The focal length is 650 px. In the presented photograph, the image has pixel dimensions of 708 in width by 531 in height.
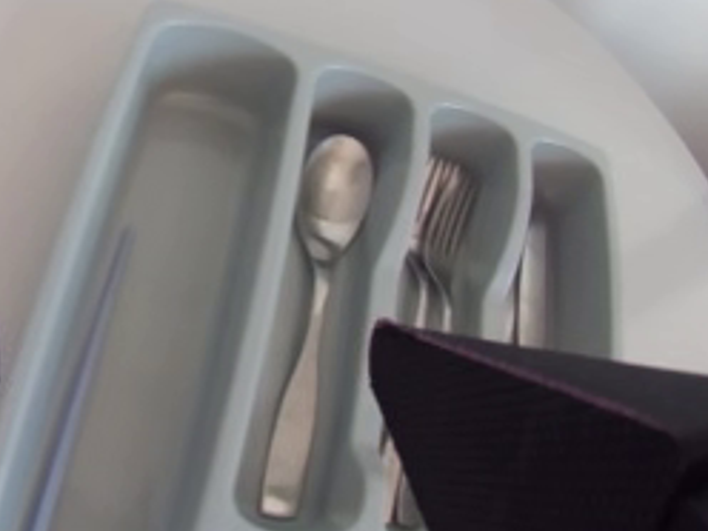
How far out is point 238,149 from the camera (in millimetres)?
347

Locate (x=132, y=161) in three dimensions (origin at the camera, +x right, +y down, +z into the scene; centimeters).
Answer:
(-11.4, -5.4, 32.1)

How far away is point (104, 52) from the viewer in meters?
0.34

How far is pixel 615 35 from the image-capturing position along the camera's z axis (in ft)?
2.15

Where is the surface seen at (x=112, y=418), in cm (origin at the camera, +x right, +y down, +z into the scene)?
(-10.5, 7.1, 27.3)

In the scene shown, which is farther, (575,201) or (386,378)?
(575,201)

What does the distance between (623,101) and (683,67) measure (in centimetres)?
25.4

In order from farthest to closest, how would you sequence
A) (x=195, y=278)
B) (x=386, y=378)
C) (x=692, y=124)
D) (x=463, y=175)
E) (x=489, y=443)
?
(x=692, y=124) → (x=463, y=175) → (x=195, y=278) → (x=386, y=378) → (x=489, y=443)

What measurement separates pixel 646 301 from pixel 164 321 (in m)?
0.33

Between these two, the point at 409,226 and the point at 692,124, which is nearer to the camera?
the point at 409,226

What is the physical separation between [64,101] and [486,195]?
0.24m

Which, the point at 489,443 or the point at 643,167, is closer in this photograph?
the point at 489,443

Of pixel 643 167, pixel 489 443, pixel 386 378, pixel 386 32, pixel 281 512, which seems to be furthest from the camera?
pixel 643 167

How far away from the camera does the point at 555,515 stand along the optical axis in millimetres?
71

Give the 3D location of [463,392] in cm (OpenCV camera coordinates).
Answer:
(1.6, 1.8, 9.1)

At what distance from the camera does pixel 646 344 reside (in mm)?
418

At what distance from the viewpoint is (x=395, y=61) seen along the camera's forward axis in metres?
0.43

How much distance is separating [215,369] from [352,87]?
16.2 cm

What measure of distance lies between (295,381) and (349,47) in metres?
0.23

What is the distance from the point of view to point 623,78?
1.745 feet

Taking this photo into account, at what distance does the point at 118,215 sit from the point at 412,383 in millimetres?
242

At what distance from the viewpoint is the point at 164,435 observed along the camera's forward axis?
0.28 metres

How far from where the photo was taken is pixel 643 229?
46.0 cm
